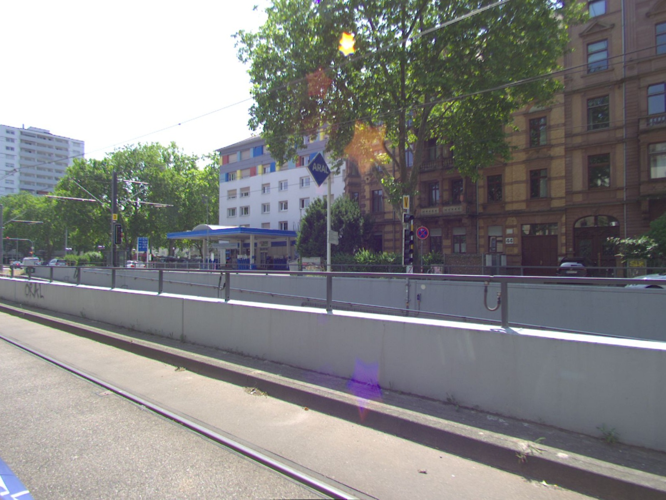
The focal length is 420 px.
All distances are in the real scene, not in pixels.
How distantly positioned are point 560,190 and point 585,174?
162 cm

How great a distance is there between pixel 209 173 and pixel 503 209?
2207 inches

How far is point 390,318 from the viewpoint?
1338 centimetres

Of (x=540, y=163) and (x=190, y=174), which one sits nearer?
(x=540, y=163)

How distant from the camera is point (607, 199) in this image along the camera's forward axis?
87.4ft

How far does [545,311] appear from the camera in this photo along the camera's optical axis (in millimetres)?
10593

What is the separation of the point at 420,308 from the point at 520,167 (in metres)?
21.4

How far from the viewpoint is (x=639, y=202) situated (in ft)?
83.7

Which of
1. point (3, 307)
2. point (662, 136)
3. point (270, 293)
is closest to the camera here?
point (3, 307)

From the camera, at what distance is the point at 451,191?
108 ft

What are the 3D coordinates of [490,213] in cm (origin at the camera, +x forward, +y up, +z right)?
(3106, 263, 1159)

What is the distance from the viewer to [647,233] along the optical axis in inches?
885

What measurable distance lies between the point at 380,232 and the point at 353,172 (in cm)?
713

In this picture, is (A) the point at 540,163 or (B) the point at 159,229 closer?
(A) the point at 540,163

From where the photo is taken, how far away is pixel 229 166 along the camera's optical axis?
6548 centimetres

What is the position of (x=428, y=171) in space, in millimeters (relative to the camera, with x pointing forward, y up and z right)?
(32756, 5951, 7467)

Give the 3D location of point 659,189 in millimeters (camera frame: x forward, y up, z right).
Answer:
(24022, 3303, 18271)

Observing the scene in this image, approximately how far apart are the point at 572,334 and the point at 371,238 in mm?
24284

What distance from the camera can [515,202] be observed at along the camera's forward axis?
2999cm

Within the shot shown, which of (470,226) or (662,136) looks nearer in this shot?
(662,136)

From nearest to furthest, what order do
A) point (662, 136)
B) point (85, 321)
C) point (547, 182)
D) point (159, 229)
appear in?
point (85, 321)
point (662, 136)
point (547, 182)
point (159, 229)

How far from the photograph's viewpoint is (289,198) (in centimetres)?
5693

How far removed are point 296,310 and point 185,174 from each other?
69.7m
